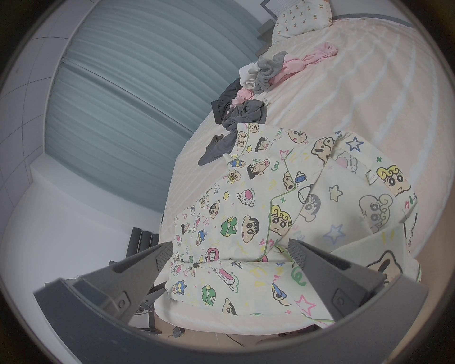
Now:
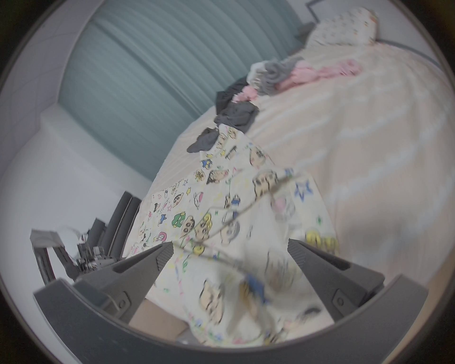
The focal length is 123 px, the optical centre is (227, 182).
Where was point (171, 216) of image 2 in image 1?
[214, 227]
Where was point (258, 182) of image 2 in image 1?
[319, 150]
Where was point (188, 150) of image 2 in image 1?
[200, 163]
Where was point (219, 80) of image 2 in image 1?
[201, 96]
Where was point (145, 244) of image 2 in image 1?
[190, 270]
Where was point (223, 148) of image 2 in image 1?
[247, 145]
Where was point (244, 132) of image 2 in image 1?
[265, 124]
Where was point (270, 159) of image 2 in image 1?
[308, 134]
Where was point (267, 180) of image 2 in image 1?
[327, 144]
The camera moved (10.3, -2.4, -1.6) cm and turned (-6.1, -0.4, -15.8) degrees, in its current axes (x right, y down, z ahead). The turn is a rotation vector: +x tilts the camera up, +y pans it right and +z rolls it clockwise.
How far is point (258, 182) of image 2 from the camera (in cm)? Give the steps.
Match in image 1: (319, 150)
Lens distortion: too large to triangulate
Depth: about 16.4 cm
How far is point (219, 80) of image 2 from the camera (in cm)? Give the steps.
Match in image 1: (201, 96)
Lens distortion: too large to triangulate
Depth: about 115.6 cm
